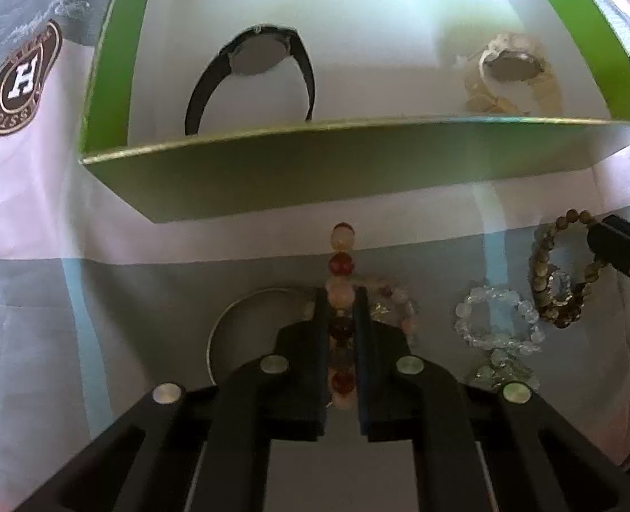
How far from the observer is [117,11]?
0.088 metres

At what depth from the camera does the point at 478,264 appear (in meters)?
0.165

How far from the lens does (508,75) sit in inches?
6.87

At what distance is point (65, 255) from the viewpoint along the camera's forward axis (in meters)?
0.135

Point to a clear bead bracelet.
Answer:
(497, 319)

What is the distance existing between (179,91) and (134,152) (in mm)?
100

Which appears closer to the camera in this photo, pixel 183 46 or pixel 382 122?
pixel 382 122

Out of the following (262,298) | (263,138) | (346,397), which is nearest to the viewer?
(263,138)

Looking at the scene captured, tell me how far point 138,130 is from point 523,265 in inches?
8.01

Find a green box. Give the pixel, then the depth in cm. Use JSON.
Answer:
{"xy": [368, 170], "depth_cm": 12.5}

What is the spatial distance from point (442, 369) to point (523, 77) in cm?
19.7

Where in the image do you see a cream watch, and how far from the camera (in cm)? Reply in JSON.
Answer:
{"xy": [509, 70], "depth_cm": 17.0}

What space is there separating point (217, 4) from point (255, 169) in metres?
0.147

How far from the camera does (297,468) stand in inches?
5.48

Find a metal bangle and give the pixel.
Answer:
[236, 319]

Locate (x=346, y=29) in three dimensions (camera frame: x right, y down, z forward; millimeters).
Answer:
(17, -134, 175)

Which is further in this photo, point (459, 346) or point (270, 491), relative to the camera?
point (459, 346)

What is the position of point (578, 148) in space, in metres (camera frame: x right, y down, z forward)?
(0.137, -0.051, 0.136)

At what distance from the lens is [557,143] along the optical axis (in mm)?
124

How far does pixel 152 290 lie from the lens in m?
0.143

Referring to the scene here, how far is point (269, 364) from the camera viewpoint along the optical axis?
0.082 meters

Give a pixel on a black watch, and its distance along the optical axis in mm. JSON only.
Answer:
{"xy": [255, 70], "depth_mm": 160}

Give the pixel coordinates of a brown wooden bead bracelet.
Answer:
(545,264)
